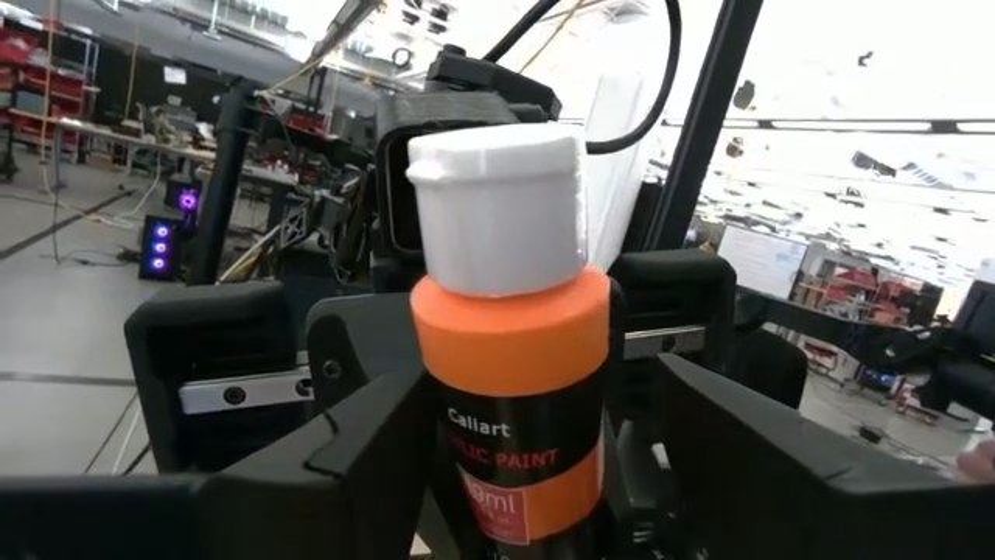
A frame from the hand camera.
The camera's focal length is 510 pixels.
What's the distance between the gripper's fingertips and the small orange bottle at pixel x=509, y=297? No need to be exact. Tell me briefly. Close to 4 centimetres.
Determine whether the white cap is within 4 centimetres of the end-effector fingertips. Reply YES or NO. NO
